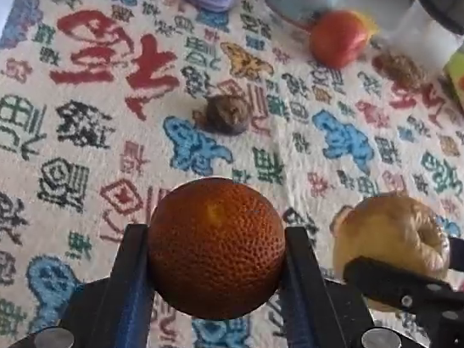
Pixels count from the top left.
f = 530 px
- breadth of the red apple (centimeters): 6.0
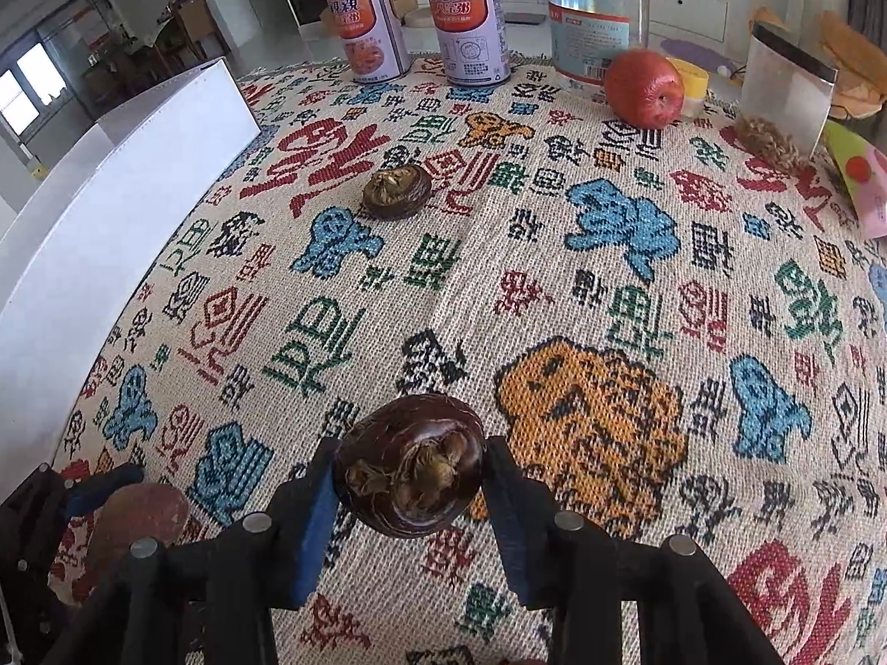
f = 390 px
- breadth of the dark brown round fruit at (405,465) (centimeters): 4.3
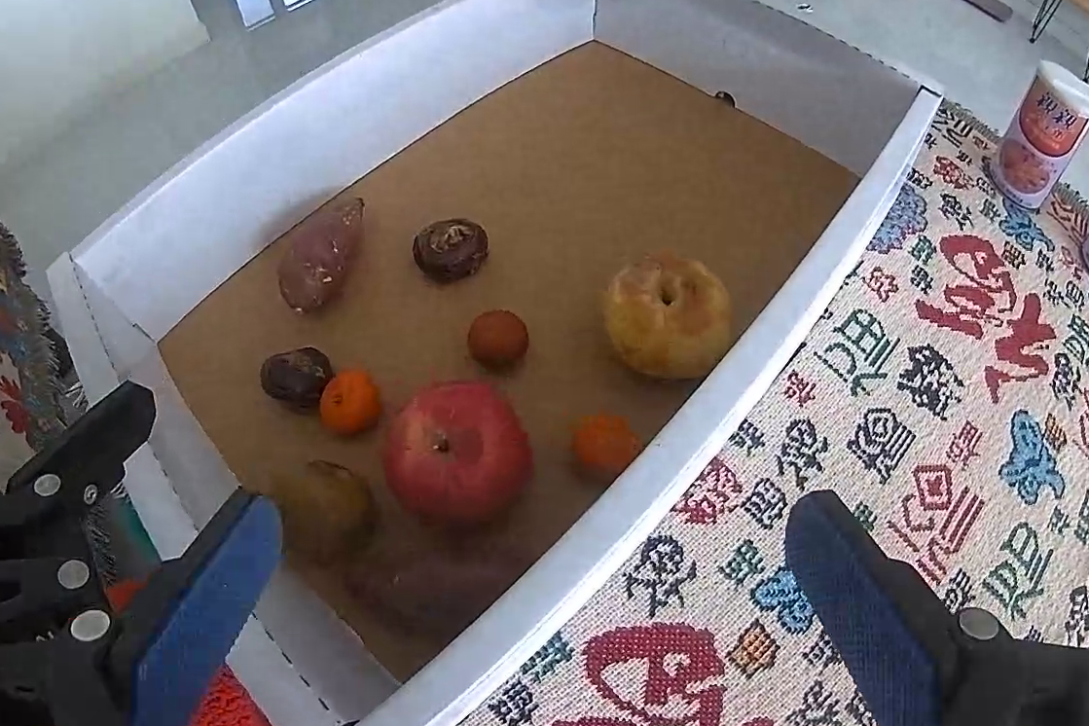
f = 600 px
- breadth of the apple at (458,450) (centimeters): 6.4
